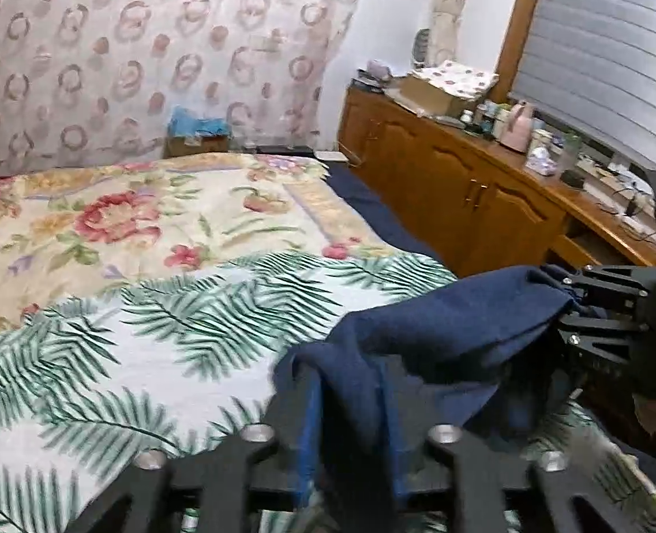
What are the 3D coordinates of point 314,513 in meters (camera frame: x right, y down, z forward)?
(-0.010, 0.142, 0.171)

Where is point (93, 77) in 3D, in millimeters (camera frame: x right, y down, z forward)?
(-1121, -900, 1246)

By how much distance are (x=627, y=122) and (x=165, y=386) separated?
170.3 centimetres

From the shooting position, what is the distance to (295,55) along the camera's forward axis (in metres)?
1.64

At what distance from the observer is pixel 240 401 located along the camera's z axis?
0.737ft

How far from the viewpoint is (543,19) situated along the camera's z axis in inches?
46.72

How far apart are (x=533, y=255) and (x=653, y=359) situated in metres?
1.14

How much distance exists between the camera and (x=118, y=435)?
0.596ft

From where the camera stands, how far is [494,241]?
4.141ft

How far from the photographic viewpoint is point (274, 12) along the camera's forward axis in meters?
1.45

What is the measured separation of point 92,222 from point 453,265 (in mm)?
1353

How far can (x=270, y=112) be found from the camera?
1773mm

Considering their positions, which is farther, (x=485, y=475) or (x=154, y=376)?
(x=154, y=376)

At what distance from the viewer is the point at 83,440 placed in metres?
0.17

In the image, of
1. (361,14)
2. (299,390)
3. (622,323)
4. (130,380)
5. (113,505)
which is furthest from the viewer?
(361,14)

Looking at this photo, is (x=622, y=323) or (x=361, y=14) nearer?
(x=622, y=323)

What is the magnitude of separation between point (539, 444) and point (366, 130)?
1.84m

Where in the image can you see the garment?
(435, 330)

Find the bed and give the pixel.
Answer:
(142, 330)
